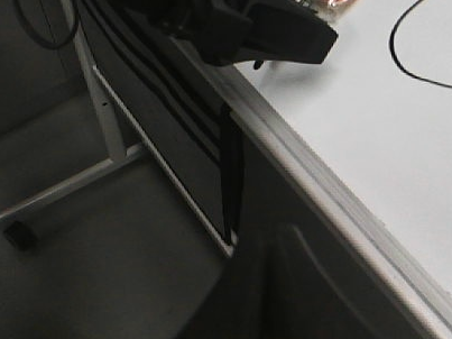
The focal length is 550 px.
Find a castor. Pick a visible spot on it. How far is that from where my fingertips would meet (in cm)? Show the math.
Where the fingertips would meet: at (274, 270), depth ~ 11.7 cm
Castor: at (21, 228), depth ~ 119.5 cm
Forward = object depth - fingertip depth = 119.5 - 11.7 = 107.8 cm
Right of the fingertips ~ -53.9 cm
Down from the fingertips ~ 20.0 cm
Straight-line distance = sqrt(forward**2 + right**2 + down**2) = sqrt(107.8**2 + (-53.9)**2 + 20.0**2) = 122.2 cm
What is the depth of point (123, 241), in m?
1.21
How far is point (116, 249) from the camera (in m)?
1.20
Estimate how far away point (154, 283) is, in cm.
115.9
